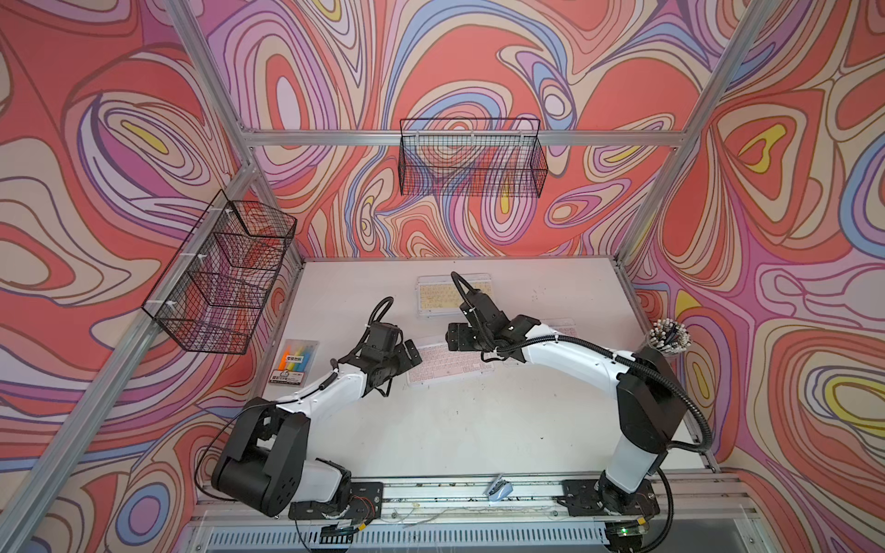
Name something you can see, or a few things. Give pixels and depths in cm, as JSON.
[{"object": "blue white binder clip", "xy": [500, 489], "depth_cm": 74.9}, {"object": "metal cup with pencils", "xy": [671, 335], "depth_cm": 84.6}]
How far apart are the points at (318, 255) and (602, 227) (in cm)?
102.2
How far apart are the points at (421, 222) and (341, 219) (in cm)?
26.9
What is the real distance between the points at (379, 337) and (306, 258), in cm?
70.0
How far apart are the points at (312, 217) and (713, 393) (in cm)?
125.3
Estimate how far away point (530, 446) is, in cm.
83.3
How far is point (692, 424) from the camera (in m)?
0.907
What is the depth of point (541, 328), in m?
0.615
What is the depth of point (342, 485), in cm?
66.0
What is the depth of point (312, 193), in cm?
105.5
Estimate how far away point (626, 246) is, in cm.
120.4
